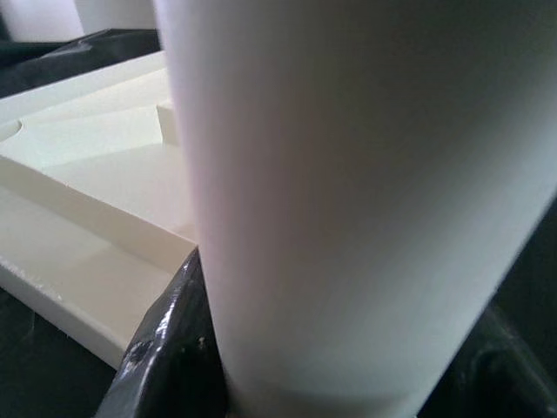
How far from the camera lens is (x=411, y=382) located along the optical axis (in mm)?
58

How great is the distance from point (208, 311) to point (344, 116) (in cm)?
4.1

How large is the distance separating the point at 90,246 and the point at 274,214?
15.3cm

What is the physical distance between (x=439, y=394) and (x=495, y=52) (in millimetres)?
53

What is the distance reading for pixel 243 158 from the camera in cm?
5.2

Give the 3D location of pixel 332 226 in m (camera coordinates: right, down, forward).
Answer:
(0.008, 0.003, 0.053)

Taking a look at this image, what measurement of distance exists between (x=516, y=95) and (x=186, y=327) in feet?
0.192

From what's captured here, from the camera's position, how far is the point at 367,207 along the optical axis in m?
0.051

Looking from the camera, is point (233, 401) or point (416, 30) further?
point (233, 401)

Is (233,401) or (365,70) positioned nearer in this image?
(365,70)

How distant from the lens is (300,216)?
2.09 inches

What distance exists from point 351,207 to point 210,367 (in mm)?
37

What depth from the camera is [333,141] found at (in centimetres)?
4.7

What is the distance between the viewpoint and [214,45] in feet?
0.154

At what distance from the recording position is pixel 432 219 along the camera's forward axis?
51 millimetres

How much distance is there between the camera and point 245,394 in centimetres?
6.2

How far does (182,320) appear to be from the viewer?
60 mm

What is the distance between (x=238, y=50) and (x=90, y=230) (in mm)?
168

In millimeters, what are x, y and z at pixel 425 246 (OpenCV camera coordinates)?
(22, 6, 53)

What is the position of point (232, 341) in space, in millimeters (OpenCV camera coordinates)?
(-8, 23, 60)
